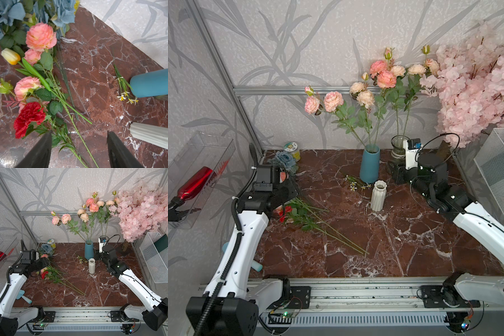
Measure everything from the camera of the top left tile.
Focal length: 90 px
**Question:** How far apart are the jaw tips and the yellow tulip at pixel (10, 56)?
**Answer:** 26.9 cm

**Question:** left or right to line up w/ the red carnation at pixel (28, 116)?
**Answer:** left

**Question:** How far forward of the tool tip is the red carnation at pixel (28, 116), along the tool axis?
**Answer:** 8.0 cm

